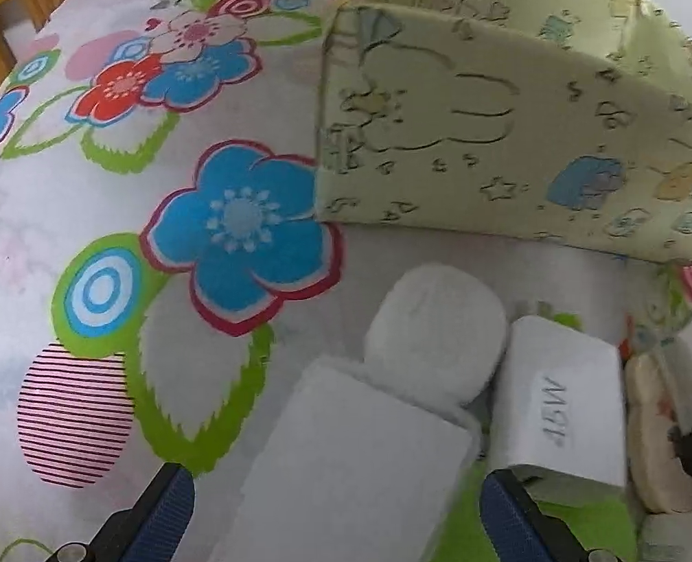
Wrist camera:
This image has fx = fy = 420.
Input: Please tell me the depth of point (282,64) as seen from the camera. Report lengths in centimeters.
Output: 22.8
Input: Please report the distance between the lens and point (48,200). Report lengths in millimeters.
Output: 175
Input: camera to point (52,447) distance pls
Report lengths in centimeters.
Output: 12.3
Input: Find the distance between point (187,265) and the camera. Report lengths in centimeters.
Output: 16.1
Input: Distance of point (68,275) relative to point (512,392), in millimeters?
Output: 181
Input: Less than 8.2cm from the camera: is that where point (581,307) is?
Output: No
